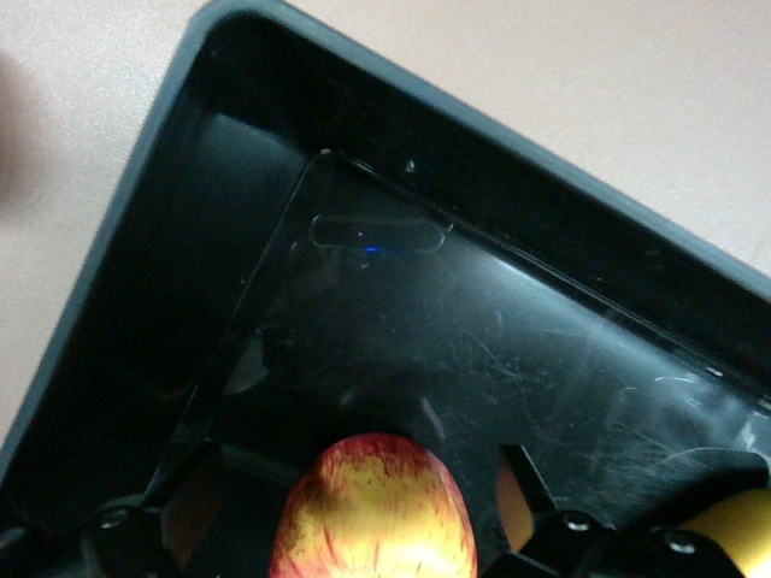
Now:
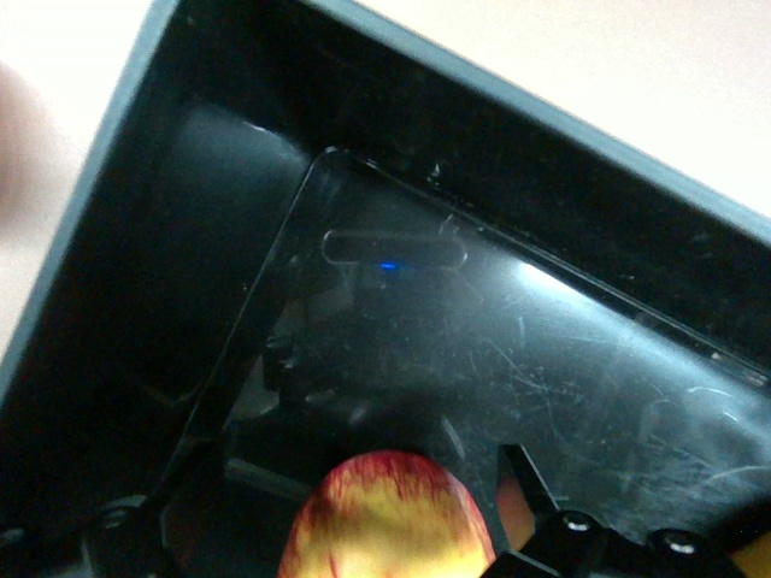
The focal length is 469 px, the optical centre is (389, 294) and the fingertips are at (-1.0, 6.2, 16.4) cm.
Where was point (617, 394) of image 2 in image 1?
[586, 382]
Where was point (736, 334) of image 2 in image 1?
[694, 332]
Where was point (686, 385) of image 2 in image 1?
[650, 376]
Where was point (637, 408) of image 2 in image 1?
[605, 396]
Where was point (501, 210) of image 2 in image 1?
[483, 214]
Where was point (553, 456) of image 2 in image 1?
[526, 439]
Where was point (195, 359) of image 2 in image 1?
[194, 351]
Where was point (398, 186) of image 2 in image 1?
[386, 182]
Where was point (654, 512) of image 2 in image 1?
[615, 488]
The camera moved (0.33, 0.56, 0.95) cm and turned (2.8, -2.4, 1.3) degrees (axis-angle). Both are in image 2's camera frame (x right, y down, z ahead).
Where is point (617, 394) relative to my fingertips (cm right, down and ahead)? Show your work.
Match in image 1: (586, 382)
Lens distortion: small, but the shift is too small to rely on once the turn is undone
Depth by eye ~ 17.3 cm
Right of the camera = (x - centre x) * depth / focal length = (617 - 389) * 17.3 / 469 = 8.4 cm
Down from the camera = (y - centre y) * depth / focal length = (394 - 294) * 17.3 / 469 = 3.7 cm
From the fingertips = (right, down, depth) - fingertips = (8.4, 3.7, 17.3) - (-1.0, 6.2, 16.4) = (9.4, -2.5, 0.9) cm
If I closed now, would that point be between the fingertips? no
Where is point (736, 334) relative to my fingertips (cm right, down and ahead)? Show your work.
Match in image 1: (694, 332)
Lens distortion: small
Without the rotation = (694, 332) rotated by (-2.8, 2.4, -1.3) degrees = (725, 349)
Parallax in y = 349 - 334 = 15 px
Pixels from centre = 349 - 294 = 55 px
Depth = (focal length * move down - pixels from centre * move ahead) / parallax = (469 * 0.56 - 55 * 0.95) / 15 = (262.64 - 52.25) / 15 = 210.39 / 15 = 14.0 cm
Right of the camera ~ 10.5 cm
Down from the camera ~ 1.2 cm
From the fingertips = (right, down, depth) - fingertips = (10.5, 1.2, 14.0) - (-1.0, 6.2, 16.4) = (11.5, -5.0, -2.4) cm
If I closed now, would that point be between the fingertips? no
